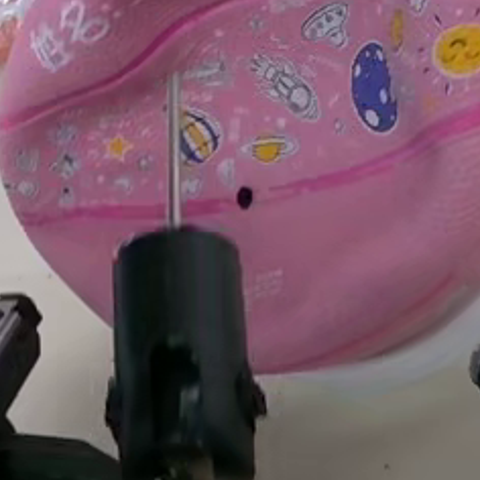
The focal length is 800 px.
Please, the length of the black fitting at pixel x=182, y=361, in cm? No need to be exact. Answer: I make the black fitting at pixel x=182, y=361 about 4 centimeters.
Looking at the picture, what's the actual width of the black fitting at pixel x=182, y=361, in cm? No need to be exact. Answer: Just about 2 centimeters.
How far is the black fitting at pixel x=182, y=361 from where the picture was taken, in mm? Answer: Depth: 106 millimeters.
